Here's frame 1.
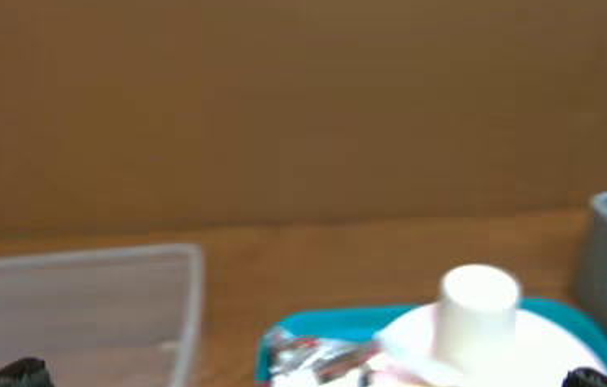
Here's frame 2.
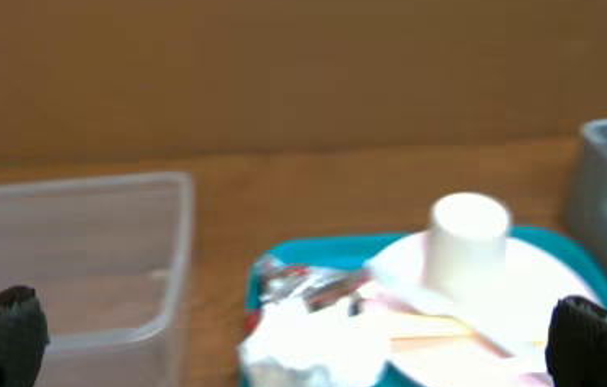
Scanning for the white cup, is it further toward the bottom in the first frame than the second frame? Yes.
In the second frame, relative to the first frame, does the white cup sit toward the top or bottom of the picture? Top.
